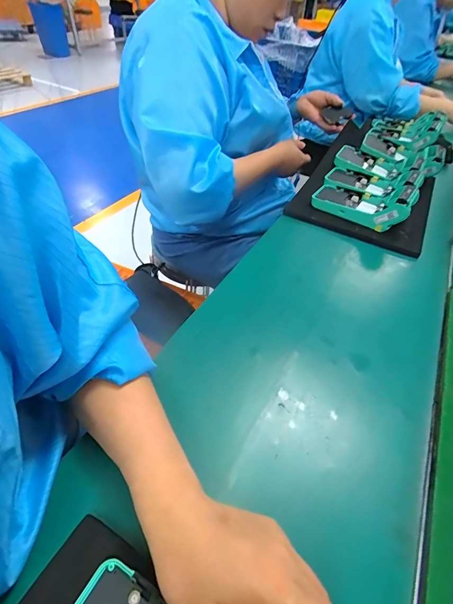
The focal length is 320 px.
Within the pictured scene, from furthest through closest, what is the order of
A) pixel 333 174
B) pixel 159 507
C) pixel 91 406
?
pixel 333 174 → pixel 91 406 → pixel 159 507

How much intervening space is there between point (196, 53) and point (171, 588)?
705mm

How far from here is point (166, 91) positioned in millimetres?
557

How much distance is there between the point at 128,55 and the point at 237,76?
201 millimetres

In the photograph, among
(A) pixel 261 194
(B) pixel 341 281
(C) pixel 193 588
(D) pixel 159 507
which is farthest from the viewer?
(A) pixel 261 194

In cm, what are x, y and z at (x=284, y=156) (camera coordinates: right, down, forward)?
(13.0, -32.5, 71.0)

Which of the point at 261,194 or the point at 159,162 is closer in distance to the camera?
the point at 159,162

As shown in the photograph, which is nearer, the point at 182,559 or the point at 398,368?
the point at 182,559

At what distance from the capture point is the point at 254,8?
622 millimetres

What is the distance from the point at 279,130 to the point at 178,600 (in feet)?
2.453

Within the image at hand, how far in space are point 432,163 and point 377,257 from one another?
338 mm

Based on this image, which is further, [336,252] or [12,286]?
[336,252]

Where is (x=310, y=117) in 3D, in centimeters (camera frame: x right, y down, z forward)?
(21.8, -47.8, 82.4)

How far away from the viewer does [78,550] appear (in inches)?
9.47

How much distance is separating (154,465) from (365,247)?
48.7cm

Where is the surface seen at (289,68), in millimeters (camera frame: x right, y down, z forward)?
(383, -1414, 1922)

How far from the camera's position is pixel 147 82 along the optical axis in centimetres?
55.3

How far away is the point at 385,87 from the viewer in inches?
44.01

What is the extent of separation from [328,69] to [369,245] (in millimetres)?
995

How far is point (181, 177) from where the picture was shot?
0.570m

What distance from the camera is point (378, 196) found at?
61.6cm

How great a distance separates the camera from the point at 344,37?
1.060 m

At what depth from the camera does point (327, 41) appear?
1.161 m
